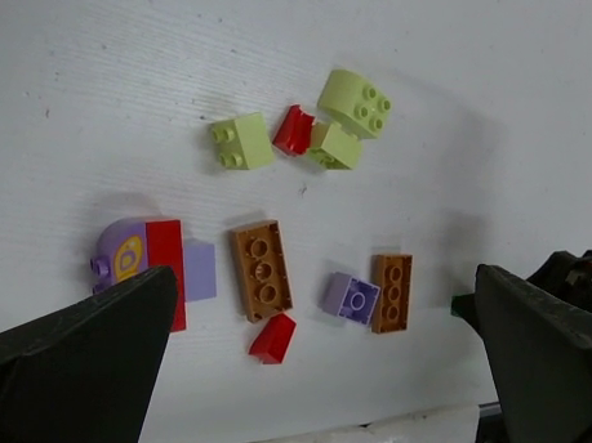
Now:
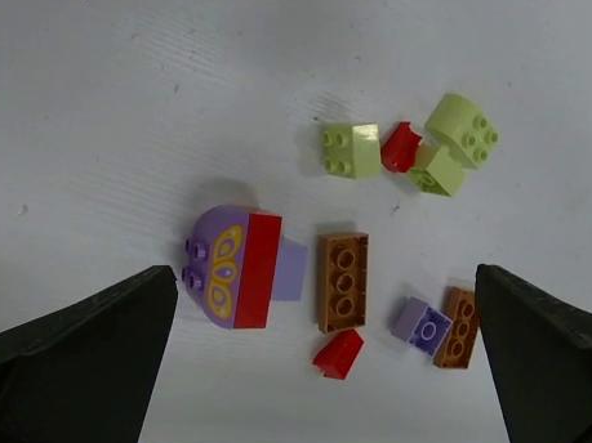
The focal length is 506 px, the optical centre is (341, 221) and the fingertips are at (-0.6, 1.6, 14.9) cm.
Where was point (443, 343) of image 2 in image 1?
[375, 309]
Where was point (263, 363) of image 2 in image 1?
[198, 363]
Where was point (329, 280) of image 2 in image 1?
[247, 271]
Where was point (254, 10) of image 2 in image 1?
[114, 22]
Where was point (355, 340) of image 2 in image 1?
[286, 324]
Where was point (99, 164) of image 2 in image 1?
out of view
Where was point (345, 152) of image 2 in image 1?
[234, 146]
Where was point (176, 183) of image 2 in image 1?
[67, 206]
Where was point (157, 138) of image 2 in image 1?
[38, 165]
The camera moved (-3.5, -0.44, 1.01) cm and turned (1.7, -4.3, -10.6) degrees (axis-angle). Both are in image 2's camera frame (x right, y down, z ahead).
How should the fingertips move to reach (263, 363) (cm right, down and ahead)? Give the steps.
Match in image 1: (198, 363)
Lens distortion: small
With the camera's turn undone = (198, 363) rotated by (-1.7, 4.3, 10.6) degrees = (212, 351)
Parallax in x = 212 - 263 = -51 px
Pixels from centre = 212 - 341 = -129 px
Depth = (focal length * move right - pixels from centre * move ahead) / parallax = (506 * (-3.5) - (-129) * 1.01) / (-51) = (-1771 - (-130.29)) / (-51) = -1640.71 / (-51) = 32.2 cm
Right of the camera = (x - centre x) * depth / focal length = (263 - 341) * 32.2 / 506 = -5.0 cm
Down from the camera = (y - centre y) * depth / focal length = (363 - 221) * 32.2 / 506 = 9.0 cm
From the fingertips = (right, down, depth) - fingertips = (-5.0, 9.0, 32.2) - (-0.6, 1.6, 14.9) = (-4.4, 7.4, 17.3) cm
Would the fingertips close on that exact spot? no
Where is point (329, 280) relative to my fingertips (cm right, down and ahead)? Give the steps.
Match in image 1: (247, 271)
Lens distortion: small
With the camera's turn undone = (247, 271) rotated by (-1.7, 4.3, 10.6) degrees = (277, 271)
Parallax in x = 277 - 329 = -52 px
Pixels from centre = 277 - 341 = -64 px
Depth = (focal length * move right - pixels from centre * move ahead) / parallax = (506 * (-3.5) - (-64) * 1.01) / (-52) = (-1771 - (-64.64)) / (-52) = -1706.36 / (-52) = 32.8 cm
Right of the camera = (x - centre x) * depth / focal length = (329 - 341) * 32.8 / 506 = -0.8 cm
Down from the camera = (y - centre y) * depth / focal length = (280 - 221) * 32.8 / 506 = 3.8 cm
From the fingertips = (right, down, depth) - fingertips = (-0.8, 3.8, 32.8) - (-0.6, 1.6, 14.9) = (-0.2, 2.2, 17.9) cm
Would the fingertips close on that exact spot? no
